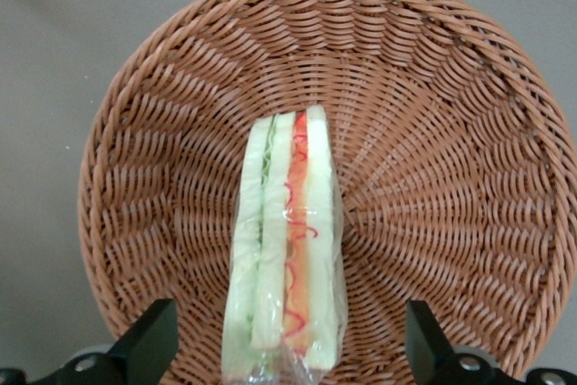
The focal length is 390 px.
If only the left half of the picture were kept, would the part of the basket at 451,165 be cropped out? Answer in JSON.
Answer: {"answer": "yes"}
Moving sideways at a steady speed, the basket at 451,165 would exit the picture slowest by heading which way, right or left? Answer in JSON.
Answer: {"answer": "left"}
